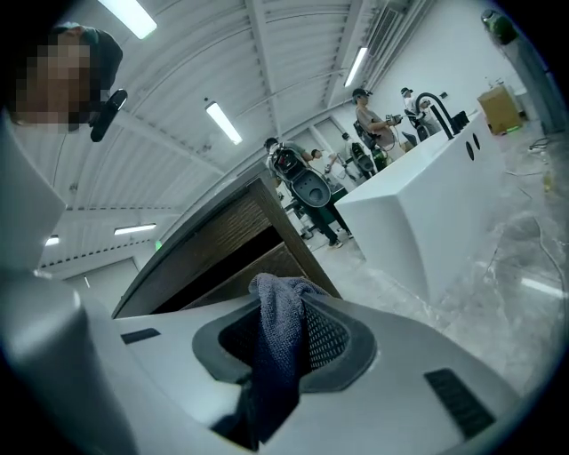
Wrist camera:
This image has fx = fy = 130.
### Estimate depth: the point at (164, 255).
0.15 meters from the camera.

### How long would a straight line from the point at (308, 127) to the point at (323, 121) be?
Estimated: 0.58 meters.

### How far from the camera would you say the point at (308, 127) is?
Roughly 3.55 meters.

